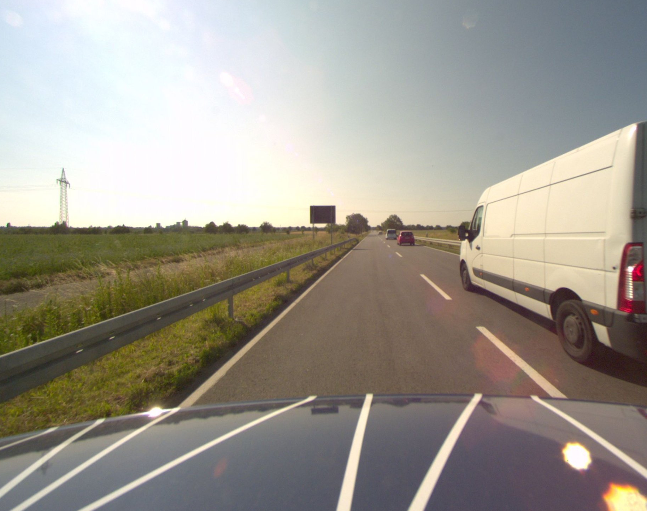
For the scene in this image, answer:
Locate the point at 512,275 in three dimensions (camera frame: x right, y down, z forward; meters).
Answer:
(2.95, 0.32, 4.65)

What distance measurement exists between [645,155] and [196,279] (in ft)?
30.7

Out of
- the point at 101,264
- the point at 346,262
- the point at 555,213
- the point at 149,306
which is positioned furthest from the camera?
the point at 346,262

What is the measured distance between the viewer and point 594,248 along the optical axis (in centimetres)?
278

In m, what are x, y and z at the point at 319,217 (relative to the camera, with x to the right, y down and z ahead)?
(-0.07, -3.80, 31.75)

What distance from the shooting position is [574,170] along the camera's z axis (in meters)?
3.21

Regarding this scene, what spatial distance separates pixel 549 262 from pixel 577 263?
56cm

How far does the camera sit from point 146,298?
7028mm

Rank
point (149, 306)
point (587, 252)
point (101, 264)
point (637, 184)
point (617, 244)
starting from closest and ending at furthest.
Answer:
point (637, 184), point (617, 244), point (587, 252), point (149, 306), point (101, 264)

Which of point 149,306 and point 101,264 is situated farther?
point 101,264

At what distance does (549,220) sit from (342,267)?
1144 cm

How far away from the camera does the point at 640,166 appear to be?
2.28 metres

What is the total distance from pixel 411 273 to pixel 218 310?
8.12m

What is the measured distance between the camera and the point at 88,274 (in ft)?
40.1

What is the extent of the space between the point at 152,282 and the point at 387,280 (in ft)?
21.7

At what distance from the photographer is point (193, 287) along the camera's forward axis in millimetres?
8968

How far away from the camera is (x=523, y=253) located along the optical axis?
4261mm

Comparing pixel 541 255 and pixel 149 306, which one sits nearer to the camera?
pixel 541 255

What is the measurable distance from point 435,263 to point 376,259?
166 inches

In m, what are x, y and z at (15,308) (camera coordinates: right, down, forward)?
(-6.85, 1.16, 8.55)

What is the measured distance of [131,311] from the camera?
21.4 feet

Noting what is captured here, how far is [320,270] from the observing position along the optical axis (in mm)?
13488

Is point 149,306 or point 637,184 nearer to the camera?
point 637,184
